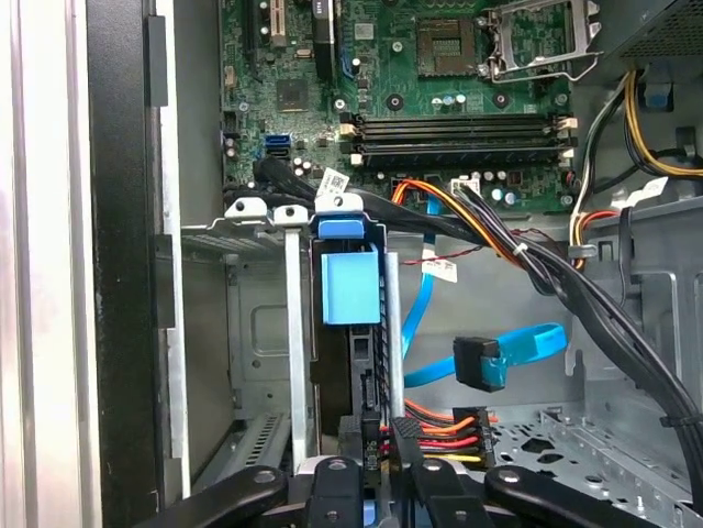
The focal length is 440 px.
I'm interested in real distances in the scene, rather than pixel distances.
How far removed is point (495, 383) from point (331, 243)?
7.5 centimetres

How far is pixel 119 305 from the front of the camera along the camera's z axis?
14.1 cm

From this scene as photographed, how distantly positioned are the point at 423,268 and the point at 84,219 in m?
0.248

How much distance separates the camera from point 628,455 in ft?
0.813

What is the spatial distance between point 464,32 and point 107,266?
0.282 meters

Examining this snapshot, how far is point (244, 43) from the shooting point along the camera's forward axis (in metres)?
0.299

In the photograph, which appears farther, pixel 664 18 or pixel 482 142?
pixel 482 142

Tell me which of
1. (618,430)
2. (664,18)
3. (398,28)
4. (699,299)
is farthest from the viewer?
(398,28)

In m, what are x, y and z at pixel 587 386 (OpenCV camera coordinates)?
(0.167, 0.082, 0.303)

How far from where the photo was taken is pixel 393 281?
17.1cm

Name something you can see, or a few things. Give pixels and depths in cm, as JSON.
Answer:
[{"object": "metal drive cage", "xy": [263, 331], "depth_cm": 31.2}, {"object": "disk", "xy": [349, 331], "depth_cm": 16.4}, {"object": "motherboard", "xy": [439, 99], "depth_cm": 30.4}]

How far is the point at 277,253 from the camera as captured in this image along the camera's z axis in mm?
309

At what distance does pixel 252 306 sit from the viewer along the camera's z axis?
313mm

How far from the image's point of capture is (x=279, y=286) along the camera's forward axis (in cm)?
31.3

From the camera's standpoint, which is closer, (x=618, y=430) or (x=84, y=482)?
(x=618, y=430)

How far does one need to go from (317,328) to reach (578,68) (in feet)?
0.859

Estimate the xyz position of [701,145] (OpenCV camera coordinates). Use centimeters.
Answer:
(25.9, -9.1, 31.7)

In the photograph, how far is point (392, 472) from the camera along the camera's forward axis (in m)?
0.135
